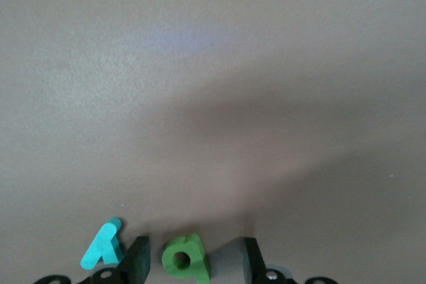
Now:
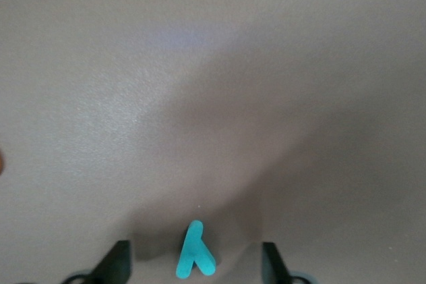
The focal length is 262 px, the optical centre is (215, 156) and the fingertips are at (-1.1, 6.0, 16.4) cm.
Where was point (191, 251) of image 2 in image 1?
[101, 246]
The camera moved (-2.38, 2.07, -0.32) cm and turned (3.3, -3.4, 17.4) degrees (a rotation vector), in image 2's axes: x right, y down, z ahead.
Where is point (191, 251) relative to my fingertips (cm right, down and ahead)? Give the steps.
In image 1: (101, 246)
Lens distortion: small
Without the rotation = (101, 246) rotated by (-3.3, 3.4, -17.4) degrees = (150, 289)
Shift in x = 150 − 191 = -41 px
Pixels from centre = 150 − 215 = -65 px
Depth = (focal length × move right − pixels from centre × move ahead) ÷ shift = (262 × (-2.38) − (-65) × (-0.32)) ÷ (-41) = (-623.56 − 20.8) ÷ (-41) = -644.36 ÷ (-41) = 15.7 cm
Right of the camera = (x − centre x) × depth ÷ focal length = (191 − 215) × 15.7 ÷ 262 = -1.4 cm
Down from the camera = (y − centre y) × depth ÷ focal length = (251 − 156) × 15.7 ÷ 262 = 5.7 cm
From the fingertips = (right, down, depth) − fingertips = (-1.4, 5.7, 15.7) − (-1.1, 6.0, 16.4) = (-0.3, -0.3, -0.7) cm
Between the fingers? yes
